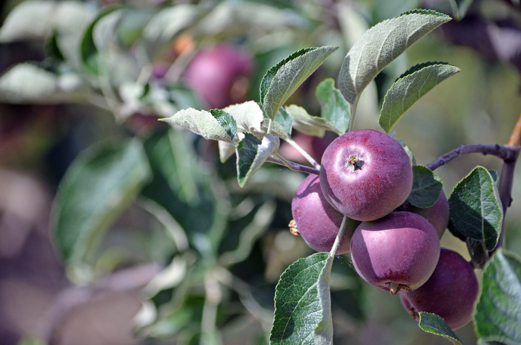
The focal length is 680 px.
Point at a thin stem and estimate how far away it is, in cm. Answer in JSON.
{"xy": [475, 149], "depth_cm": 40.1}
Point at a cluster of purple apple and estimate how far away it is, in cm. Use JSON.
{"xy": [385, 226], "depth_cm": 36.9}
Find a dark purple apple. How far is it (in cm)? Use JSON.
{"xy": [366, 174], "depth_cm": 36.1}
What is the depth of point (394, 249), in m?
0.362
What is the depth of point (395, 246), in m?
0.362
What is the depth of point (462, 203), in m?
0.400
